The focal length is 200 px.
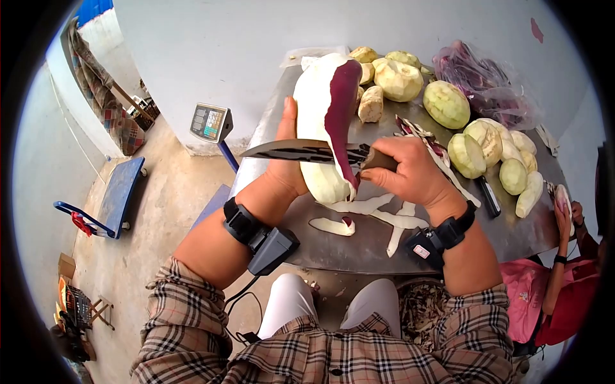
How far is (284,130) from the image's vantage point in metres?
0.212

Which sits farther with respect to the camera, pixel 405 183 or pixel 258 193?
pixel 258 193

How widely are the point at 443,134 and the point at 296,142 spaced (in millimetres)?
418

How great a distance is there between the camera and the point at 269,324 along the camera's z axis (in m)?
0.468

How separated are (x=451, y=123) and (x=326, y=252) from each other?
431 millimetres

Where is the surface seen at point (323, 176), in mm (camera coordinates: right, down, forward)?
(13, -16, 208)

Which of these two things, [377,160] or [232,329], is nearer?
[377,160]

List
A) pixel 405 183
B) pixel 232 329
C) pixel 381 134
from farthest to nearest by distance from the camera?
pixel 232 329 > pixel 381 134 > pixel 405 183

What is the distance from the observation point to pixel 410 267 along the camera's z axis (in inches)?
9.94

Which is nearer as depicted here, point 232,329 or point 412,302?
point 412,302

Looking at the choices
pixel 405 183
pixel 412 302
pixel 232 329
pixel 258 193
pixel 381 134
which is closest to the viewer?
pixel 405 183

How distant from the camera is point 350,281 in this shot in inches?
37.89

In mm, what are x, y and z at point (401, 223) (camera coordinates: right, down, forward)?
(141, 50, 284)

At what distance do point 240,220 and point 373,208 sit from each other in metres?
0.199

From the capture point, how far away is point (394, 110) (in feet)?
1.433

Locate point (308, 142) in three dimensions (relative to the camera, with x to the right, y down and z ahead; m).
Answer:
(-0.004, -0.049, 0.193)

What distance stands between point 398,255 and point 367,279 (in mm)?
816

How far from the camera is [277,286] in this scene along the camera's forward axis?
22.37 inches

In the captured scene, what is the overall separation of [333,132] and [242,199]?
0.133 m

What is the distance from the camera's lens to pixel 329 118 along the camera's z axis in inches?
7.76

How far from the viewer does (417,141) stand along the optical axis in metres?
0.199

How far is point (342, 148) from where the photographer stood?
0.206 metres

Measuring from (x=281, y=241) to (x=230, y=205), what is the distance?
78 mm
